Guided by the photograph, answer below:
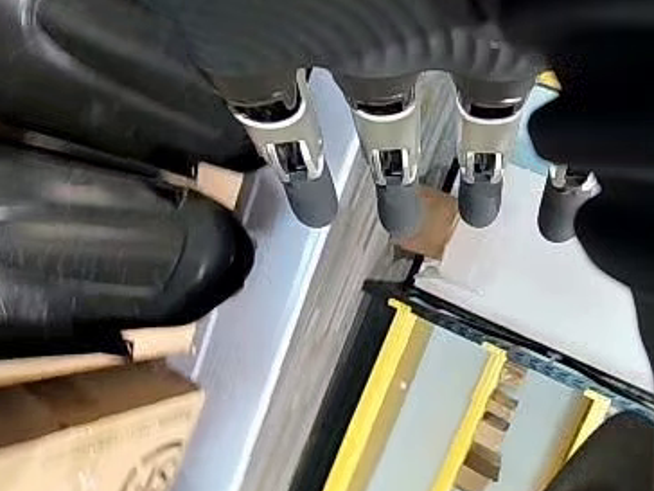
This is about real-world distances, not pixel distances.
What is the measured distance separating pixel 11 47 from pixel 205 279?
212mm

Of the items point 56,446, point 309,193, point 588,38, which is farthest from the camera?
point 56,446

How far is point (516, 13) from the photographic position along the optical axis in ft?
0.208

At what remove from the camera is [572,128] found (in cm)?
6.4

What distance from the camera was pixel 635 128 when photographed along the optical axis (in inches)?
2.20

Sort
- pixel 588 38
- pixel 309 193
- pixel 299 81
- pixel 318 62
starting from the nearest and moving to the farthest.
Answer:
pixel 588 38
pixel 318 62
pixel 299 81
pixel 309 193

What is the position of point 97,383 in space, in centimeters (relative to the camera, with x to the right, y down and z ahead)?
(-17.7, 11.1, 46.7)

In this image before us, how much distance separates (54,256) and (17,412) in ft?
0.354

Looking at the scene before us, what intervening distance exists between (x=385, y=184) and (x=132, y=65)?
288 mm

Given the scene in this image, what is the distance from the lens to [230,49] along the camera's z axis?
10.6cm

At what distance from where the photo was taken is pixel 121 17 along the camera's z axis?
40.1 cm

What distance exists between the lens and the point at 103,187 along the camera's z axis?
1.424 ft

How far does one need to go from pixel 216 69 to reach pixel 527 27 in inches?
2.60

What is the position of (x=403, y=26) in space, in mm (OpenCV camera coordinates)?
(12, -31, 88)

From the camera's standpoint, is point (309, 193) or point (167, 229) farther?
point (167, 229)

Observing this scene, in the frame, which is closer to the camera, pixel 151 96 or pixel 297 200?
pixel 297 200

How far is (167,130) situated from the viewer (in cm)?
46.0

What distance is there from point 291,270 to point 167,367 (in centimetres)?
14.2

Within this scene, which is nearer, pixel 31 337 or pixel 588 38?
pixel 588 38

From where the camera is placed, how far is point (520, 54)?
0.298 feet

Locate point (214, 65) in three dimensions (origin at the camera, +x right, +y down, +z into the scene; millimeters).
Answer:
(-19, -31, 114)

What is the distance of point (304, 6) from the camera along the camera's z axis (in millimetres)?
90

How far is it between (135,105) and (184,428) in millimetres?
275
